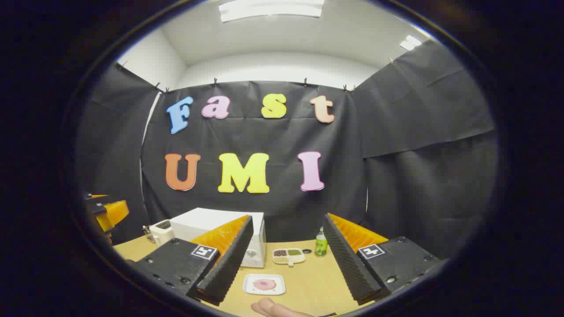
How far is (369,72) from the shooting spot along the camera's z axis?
61.83 inches

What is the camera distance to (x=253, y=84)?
3.309ft

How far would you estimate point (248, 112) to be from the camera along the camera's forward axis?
966mm

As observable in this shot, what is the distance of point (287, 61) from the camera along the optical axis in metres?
1.36

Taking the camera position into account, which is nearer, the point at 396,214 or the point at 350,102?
the point at 396,214

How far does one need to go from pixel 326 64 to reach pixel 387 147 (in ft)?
5.51

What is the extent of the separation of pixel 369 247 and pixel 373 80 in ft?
4.08

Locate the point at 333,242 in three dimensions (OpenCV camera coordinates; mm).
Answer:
(46, 83, 102)

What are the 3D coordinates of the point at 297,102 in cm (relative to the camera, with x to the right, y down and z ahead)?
(11.3, -52.3, 101.7)

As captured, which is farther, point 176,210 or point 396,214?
point 176,210

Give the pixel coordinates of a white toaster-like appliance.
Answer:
[160, 231]

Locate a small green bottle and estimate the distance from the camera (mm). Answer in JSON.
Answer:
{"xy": [321, 245], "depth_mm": 561}

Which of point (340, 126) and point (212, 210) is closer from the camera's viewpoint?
point (212, 210)

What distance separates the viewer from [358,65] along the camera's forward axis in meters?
1.59

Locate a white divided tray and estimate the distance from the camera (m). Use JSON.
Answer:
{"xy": [288, 256], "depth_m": 0.579}

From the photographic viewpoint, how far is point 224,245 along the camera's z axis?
8.2 cm

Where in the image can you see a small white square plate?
[264,284]

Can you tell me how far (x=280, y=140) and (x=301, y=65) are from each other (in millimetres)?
1309

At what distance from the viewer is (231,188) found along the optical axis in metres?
0.88

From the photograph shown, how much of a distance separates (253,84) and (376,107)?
3.266ft

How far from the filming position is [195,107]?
34.61 inches
